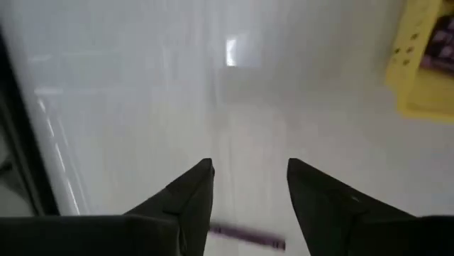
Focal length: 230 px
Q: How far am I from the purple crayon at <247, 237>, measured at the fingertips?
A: 153mm
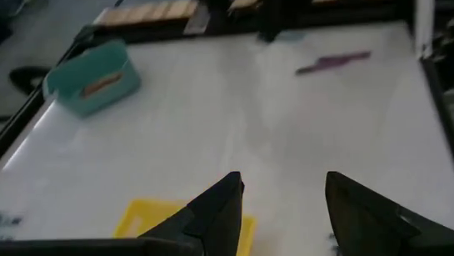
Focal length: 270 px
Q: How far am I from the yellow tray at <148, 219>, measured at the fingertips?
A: 278mm
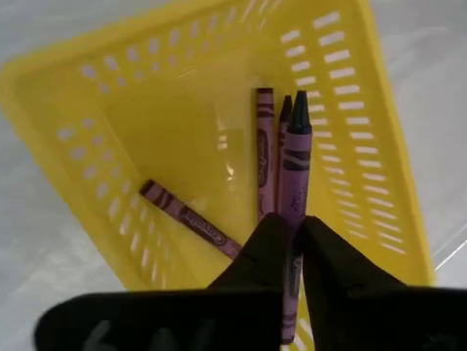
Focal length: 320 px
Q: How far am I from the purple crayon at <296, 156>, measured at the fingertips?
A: 28mm
